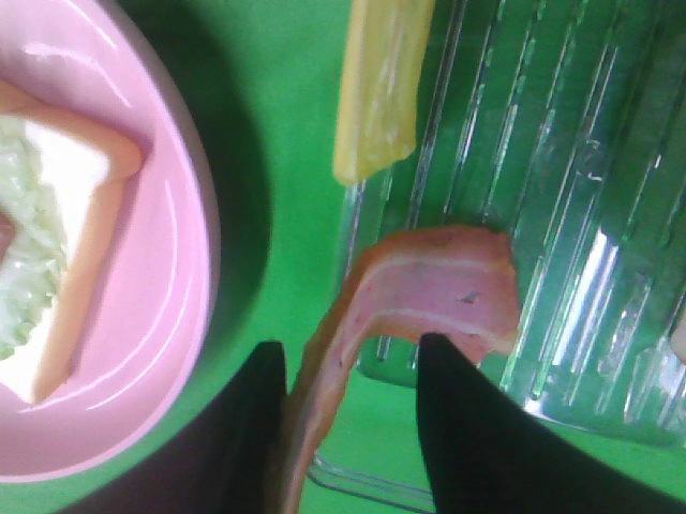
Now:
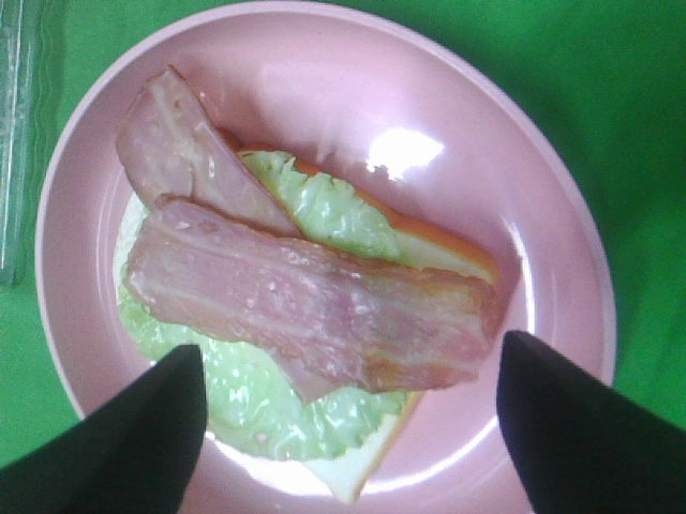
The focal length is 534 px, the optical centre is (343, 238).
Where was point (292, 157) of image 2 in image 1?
out of view
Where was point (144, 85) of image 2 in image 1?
out of view
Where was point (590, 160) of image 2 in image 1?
[211, 34]
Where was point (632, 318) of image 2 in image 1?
[275, 197]
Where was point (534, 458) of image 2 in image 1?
on the gripper
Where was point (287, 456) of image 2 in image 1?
out of view
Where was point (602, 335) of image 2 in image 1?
[201, 205]
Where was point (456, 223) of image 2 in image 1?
[92, 106]
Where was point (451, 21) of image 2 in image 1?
out of view
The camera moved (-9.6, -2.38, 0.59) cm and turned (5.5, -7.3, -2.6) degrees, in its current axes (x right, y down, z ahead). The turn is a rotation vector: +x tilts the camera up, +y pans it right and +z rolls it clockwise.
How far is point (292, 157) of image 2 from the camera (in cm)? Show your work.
Match in image 1: out of view, so can't triangulate
Estimated depth ~ 17.7 cm
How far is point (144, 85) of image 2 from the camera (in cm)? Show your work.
Match in image 1: out of view, so can't triangulate
Estimated depth ~ 19.0 cm
